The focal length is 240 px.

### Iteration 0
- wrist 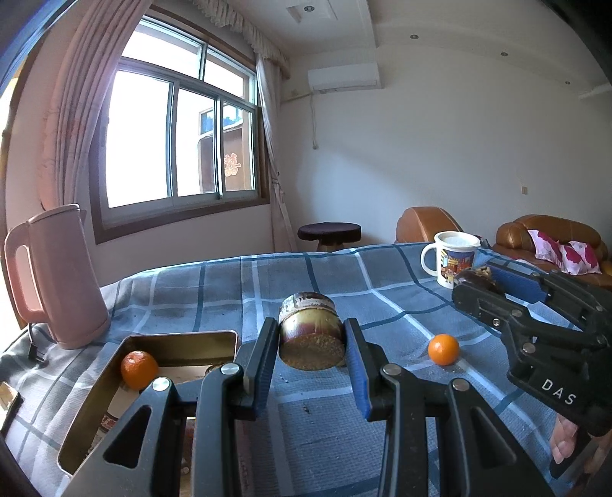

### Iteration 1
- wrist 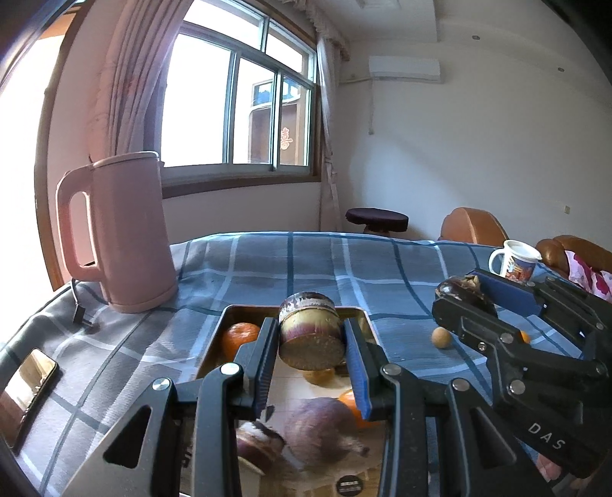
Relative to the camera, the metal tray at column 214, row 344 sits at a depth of 18.8 centimeters.
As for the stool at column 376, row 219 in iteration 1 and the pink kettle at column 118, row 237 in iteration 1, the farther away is the stool.
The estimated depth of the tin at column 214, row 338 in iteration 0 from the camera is 23.5 centimeters.
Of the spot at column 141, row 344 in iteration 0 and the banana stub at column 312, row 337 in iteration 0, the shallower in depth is the banana stub at column 312, row 337 in iteration 0.
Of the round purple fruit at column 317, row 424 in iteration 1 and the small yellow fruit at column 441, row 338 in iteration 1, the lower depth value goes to the round purple fruit.
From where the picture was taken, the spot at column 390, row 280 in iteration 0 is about 44.5 centimeters away.
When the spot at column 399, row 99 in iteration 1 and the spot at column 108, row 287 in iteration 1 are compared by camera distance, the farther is the spot at column 399, row 99 in iteration 1.
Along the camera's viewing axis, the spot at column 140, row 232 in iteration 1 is 26.9 centimeters out.
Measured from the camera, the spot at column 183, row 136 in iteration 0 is 134.0 centimeters away.
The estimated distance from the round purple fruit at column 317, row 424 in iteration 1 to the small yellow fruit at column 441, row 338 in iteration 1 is 19.3 centimeters.
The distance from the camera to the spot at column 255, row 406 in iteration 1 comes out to 6.6 centimeters.
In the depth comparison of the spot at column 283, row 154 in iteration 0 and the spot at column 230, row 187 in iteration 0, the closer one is the spot at column 230, row 187 in iteration 0.
